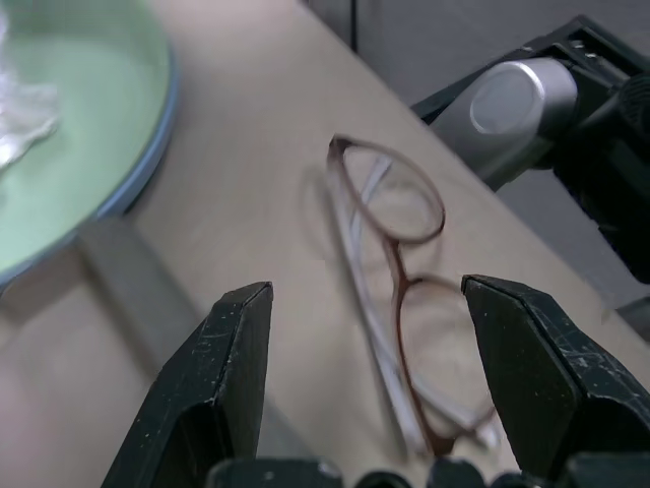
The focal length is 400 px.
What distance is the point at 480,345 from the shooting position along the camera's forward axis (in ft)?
0.33

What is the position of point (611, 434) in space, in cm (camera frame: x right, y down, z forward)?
(4.3, 2.8, 5.9)

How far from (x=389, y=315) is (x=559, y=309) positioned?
70 millimetres

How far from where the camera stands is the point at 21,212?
0.16 meters

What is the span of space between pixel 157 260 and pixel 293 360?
61 millimetres

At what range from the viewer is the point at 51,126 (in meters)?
0.18

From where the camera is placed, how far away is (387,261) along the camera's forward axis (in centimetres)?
14.9

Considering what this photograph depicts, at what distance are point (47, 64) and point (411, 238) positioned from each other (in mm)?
188

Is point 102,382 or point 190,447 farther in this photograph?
point 102,382

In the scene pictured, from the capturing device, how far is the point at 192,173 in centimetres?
16.6

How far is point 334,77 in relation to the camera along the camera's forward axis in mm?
186

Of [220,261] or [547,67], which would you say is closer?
[220,261]

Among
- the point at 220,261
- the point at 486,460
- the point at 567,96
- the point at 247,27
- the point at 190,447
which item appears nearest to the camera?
the point at 190,447

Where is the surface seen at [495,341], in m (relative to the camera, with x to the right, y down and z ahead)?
(0.038, 0.021, 0.089)

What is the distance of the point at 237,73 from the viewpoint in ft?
0.61

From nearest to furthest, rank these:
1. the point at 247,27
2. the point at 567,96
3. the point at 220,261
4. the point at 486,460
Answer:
the point at 486,460
the point at 220,261
the point at 247,27
the point at 567,96

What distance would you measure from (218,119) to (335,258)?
0.273 feet

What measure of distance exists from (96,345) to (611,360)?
148 millimetres

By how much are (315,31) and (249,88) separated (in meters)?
0.05

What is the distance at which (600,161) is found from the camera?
0.27 m

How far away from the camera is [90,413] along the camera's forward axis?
0.13 meters

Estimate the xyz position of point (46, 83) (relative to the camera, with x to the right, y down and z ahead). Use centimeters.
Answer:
(-13.0, -7.6, 18.3)

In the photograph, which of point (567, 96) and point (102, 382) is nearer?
point (102, 382)
